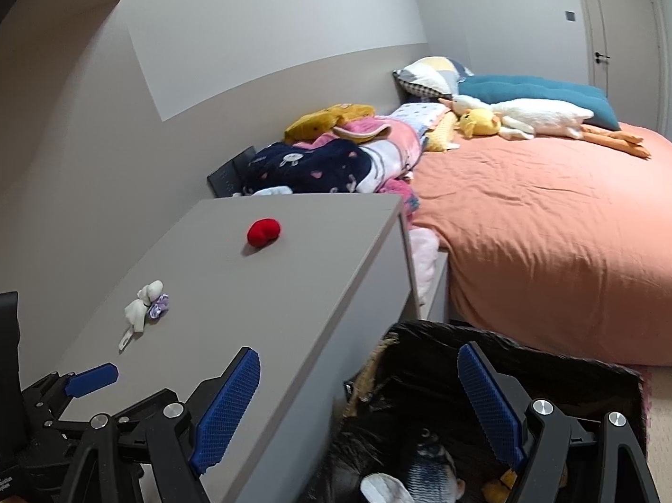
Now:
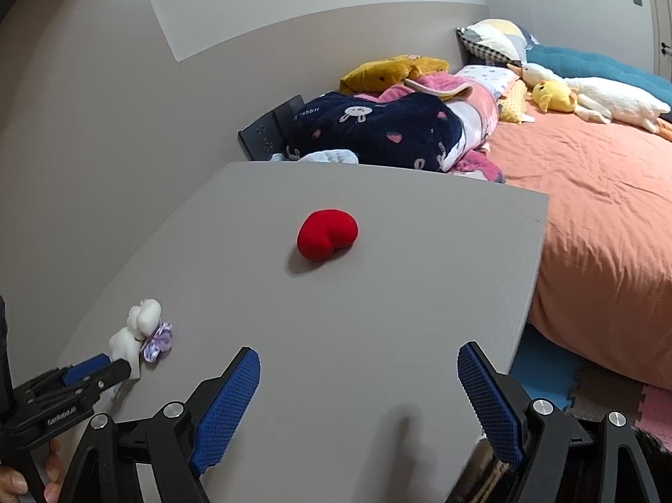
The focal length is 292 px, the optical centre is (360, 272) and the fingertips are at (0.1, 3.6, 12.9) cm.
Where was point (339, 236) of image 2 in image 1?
[269, 231]
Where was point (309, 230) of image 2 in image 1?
[252, 230]
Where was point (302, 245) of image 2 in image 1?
[248, 238]
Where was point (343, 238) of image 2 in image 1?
[272, 233]
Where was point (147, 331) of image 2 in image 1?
[153, 296]
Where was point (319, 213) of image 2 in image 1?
[259, 221]
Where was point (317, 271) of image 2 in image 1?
[259, 253]
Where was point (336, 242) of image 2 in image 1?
[268, 235]
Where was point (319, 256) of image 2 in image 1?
[259, 243]
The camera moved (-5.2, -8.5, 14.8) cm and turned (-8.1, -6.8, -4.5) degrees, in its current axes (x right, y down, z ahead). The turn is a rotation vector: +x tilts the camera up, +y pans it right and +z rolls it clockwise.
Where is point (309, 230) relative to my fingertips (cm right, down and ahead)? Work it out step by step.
Match in image 1: (252, 230)
Lens distortion: too large to triangulate
Depth by eye ≈ 21.8 cm
Right of the camera = (x - centre x) · depth / focal length = (309 - 360) · 21.8 / 292 = -3.8 cm
Down from the camera = (y - centre y) · depth / focal length = (230 - 272) · 21.8 / 292 = -3.1 cm
Offset = (right, down, depth) - fingertips = (-3.8, -3.1, 21.8) - (0.1, 3.6, 12.9) = (-3.9, -6.7, 8.9) cm
Is that point where the fingertips would close? no
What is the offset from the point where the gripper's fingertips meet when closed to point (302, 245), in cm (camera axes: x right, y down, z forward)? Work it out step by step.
Match in image 1: (248, 238)
Lens distortion: small
Corrected for the turn = (248, 238) rotated by (8.1, 6.8, 4.5) degrees = (288, 190)
Disparity in y = 190 - 245 = -55 px
Pixels from centre = 190 - 272 = -82 px
Depth = (focal length · move down - pixels from centre · move ahead) / disparity = (292 · (-8.5) - (-82) · 14.8) / (-55) = (-2482 - (-1213.6)) / (-55) = -1268.4 / (-55) = 23.1 cm
Right of the camera = (x - centre x) · depth / focal length = (302 - 360) · 23.1 / 292 = -4.6 cm
Down from the camera = (y - centre y) · depth / focal length = (245 - 272) · 23.1 / 292 = -2.1 cm
Offset = (right, down, depth) - fingertips = (-4.6, -2.1, 23.1) - (0.1, 3.6, 12.9) = (-4.7, -5.7, 10.2) cm
Is that point where the fingertips would close? no
